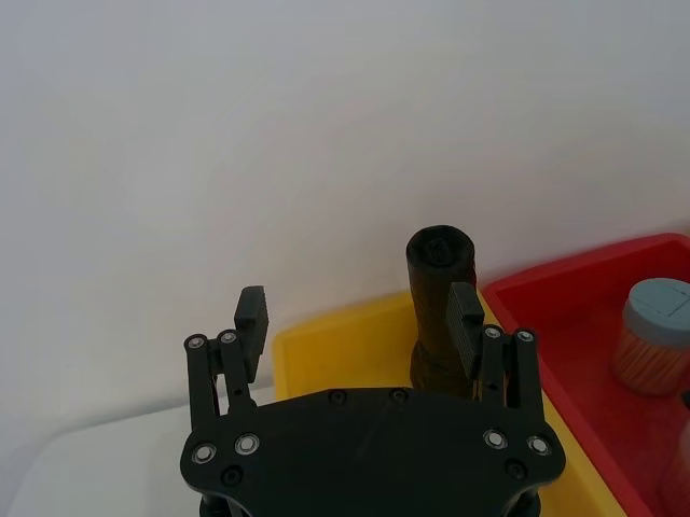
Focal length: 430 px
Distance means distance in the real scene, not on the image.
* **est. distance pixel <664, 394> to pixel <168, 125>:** 0.421 m
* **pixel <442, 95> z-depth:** 0.276 m
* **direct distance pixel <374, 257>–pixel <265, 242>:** 0.093 m
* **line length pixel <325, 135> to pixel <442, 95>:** 0.081 m
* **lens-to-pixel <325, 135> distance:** 0.289 m
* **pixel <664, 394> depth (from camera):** 0.334 m
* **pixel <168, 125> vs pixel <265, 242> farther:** pixel <265, 242>
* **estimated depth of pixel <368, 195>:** 0.324 m
